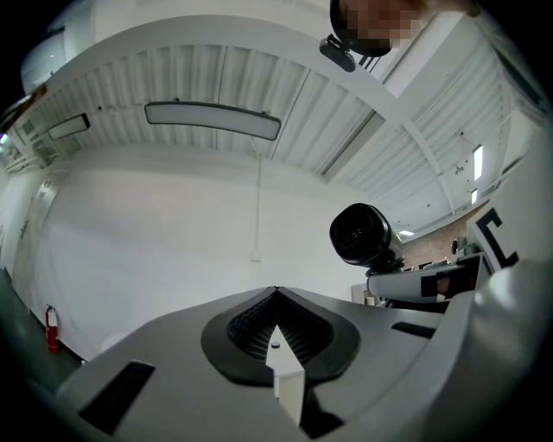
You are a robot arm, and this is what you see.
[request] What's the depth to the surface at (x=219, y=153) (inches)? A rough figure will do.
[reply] Depth: 54 in.
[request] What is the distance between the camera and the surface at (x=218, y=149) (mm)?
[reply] Its depth is about 1398 mm.
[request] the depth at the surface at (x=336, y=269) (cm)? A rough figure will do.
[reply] Roughly 122 cm from the viewpoint.
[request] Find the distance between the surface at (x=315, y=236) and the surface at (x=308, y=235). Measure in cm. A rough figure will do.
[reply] Around 10 cm.
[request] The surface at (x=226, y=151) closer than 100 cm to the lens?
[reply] No.
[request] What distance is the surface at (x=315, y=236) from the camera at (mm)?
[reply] Close to 1310 mm.
